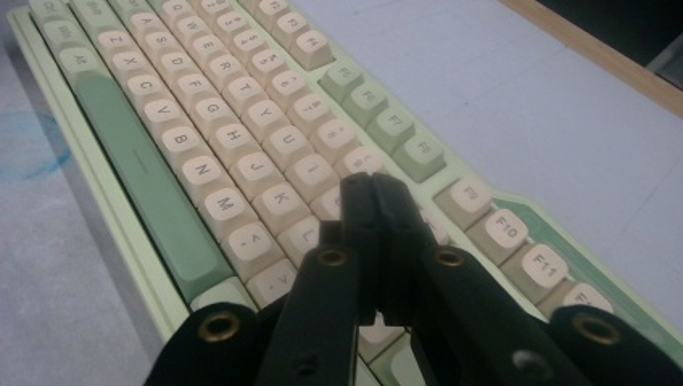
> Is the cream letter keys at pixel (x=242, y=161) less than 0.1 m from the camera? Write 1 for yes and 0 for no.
0
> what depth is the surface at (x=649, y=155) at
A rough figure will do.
Roughly 0.24 m.
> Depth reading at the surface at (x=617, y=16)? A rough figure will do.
1.13 m from the camera.
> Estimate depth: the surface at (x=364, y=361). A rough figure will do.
It's 0.11 m away.
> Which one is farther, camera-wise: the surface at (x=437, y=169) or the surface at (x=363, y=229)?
The surface at (x=437, y=169), it's more distant.
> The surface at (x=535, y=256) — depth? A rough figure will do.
0.13 m, roughly.
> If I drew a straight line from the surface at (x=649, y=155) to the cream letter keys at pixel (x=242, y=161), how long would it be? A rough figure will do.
It's about 0.27 m.
